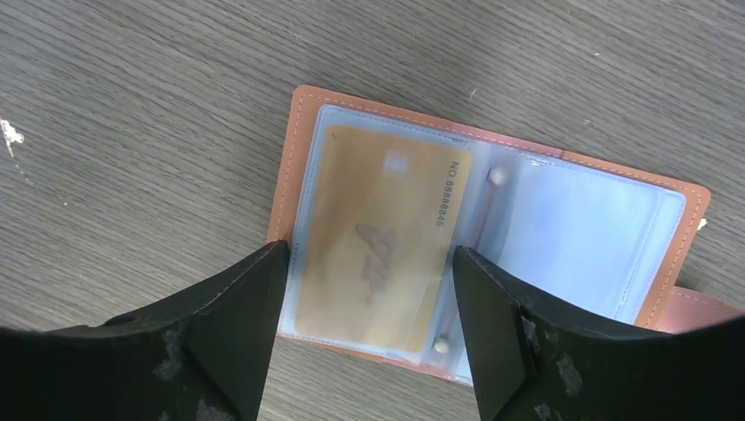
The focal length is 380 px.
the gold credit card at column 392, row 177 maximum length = 8.4 cm
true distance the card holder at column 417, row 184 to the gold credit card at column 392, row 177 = 1.0 cm
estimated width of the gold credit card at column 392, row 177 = 5.4 cm
